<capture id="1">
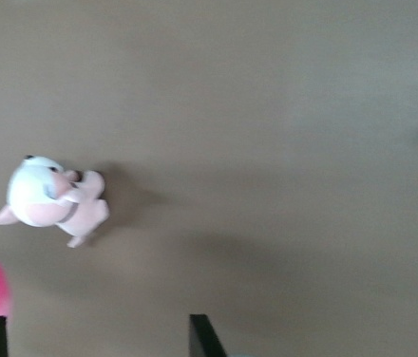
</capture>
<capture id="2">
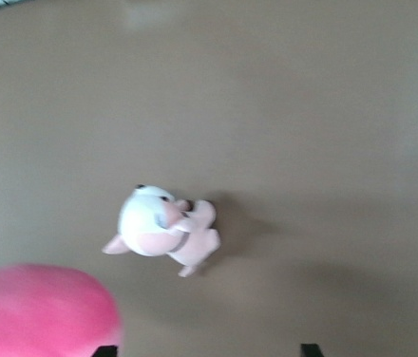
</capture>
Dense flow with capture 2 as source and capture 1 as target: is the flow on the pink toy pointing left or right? left
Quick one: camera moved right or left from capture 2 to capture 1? right
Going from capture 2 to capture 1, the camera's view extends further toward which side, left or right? right
